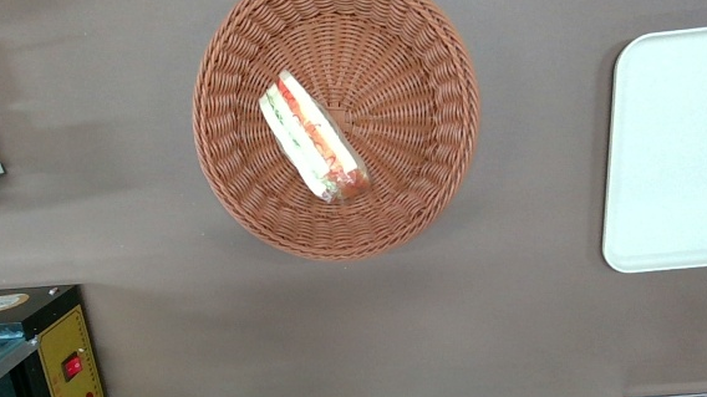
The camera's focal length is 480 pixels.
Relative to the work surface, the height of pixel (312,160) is 11.2cm.
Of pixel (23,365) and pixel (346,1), pixel (346,1) is lower.
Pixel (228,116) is 2.0cm above the work surface.
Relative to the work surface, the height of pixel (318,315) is 0.0cm.
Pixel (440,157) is 2.8cm above the work surface.
